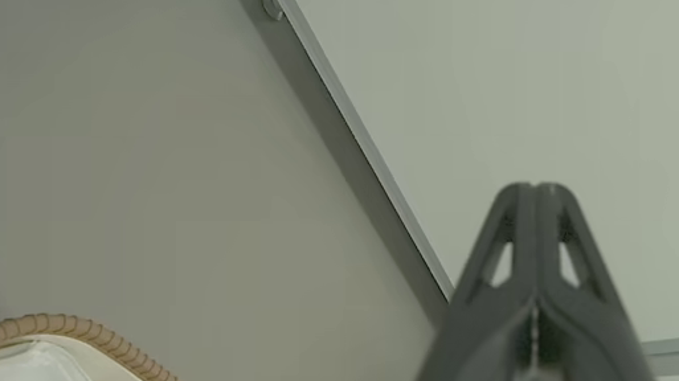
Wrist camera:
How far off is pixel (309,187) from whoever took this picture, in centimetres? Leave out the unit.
85.6
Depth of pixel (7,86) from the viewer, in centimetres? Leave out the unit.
59.1
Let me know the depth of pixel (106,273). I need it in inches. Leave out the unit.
24.0
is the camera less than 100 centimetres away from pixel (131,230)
yes
